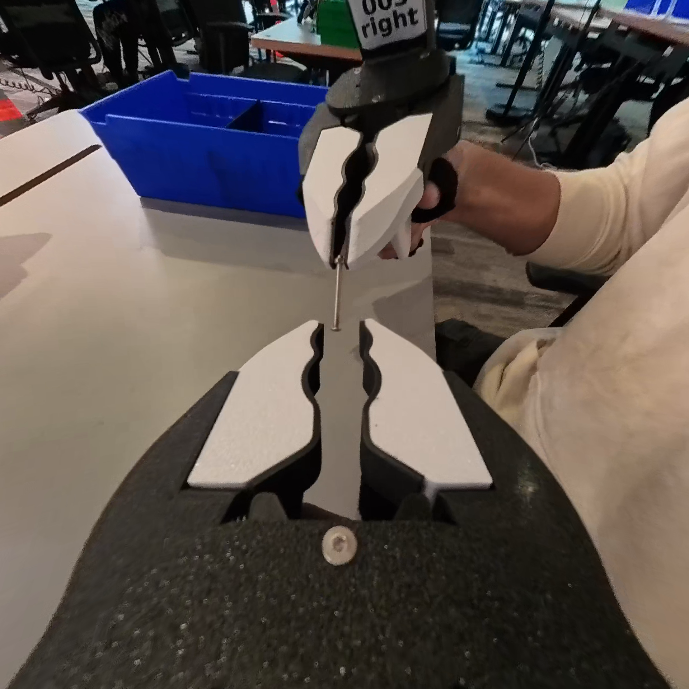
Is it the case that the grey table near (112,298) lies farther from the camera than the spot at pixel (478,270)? No.
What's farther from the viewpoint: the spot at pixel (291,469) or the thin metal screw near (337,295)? The thin metal screw near (337,295).
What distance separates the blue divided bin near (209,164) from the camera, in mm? Roughly 363 mm.
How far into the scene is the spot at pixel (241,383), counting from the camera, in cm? Roughly 8.9 cm.
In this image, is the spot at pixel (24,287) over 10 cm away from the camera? Yes.
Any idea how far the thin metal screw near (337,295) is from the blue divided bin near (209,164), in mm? Roughly 337 mm.
